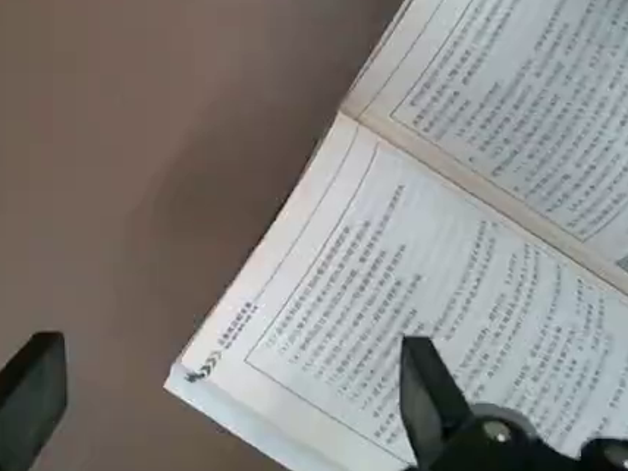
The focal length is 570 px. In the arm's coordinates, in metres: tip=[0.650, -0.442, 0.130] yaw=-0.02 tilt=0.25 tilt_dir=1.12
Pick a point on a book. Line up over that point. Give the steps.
Book: at (514, 194)
Spot straight below the gripper: (228, 295)
Offset right in the picture ≈ 0.142 m
Offset up in the picture ≈ 0.046 m
Picture right, in the arm's axes = (cos(yaw), sin(yaw)) = (cos(-0.02), sin(-0.02)) = (1.000, -0.020)
Picture up, in the arm's axes = (-sin(yaw), cos(yaw)) = (0.020, 1.000)
Move = offset right × picture right + offset up × picture up = 0.142 × (1.000, -0.020) + 0.046 × (0.020, 1.000) = (0.143, 0.043) m
Goal = tip + move = (0.650, -0.442) + (0.143, 0.043) = (0.793, -0.399) m
Length of the move = √(0.143² + 0.043²) = 0.149 m
Lined up already (within 0.02 m)? 0.149 ≥ 0.02, so no
